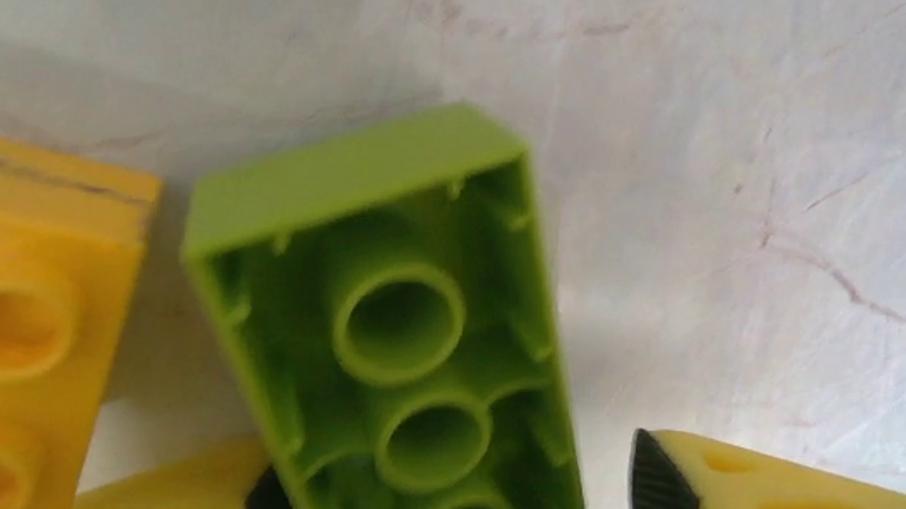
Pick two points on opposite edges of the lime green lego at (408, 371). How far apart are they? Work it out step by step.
Physical size ≈ 3.1 cm
Edges: (248, 398), (556, 347)
Size in pixels = √((556 - 248)² + (398 - 347)²) = 312 px
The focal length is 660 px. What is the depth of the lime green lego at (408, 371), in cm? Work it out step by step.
Distance = focal length × physical size / size in pixels = 660 × 3.1 / 312 = 6.6 cm
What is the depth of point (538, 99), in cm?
8.3
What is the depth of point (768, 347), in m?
0.115
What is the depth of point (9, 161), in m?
0.062
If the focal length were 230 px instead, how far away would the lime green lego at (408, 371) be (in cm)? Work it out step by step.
Distance = focal length × physical size / size in pixels = 230 × 3.1 / 312 = 2.3 cm
